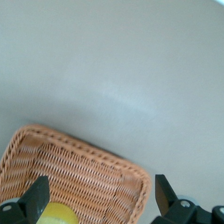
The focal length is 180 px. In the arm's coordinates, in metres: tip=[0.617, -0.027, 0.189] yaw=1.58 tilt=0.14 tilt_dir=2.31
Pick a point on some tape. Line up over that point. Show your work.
Tape: pixel (57, 213)
Where the gripper would land: (97, 141)
Offset right in the picture ≈ -0.075 m
Offset up in the picture ≈ -0.125 m
Picture right, in the arm's axes = (cos(yaw), sin(yaw)) = (cos(1.58), sin(1.58)) = (-0.009, 1.000)
Picture up, in the arm's axes = (-sin(yaw), cos(yaw)) = (-1.000, -0.009)
Move = offset right × picture right + offset up × picture up = -0.075 × (-0.009, 1.000) + (-0.125) × (-1.000, -0.009) = (0.126, -0.074) m
New position = tip + move = (0.617, -0.027) + (0.126, -0.074) = (0.743, -0.101) m
Length of the move = √(0.126² + (-0.074)²) = 0.146 m
Lined up already (within 0.02 m)? 0.146 ≥ 0.02, so no
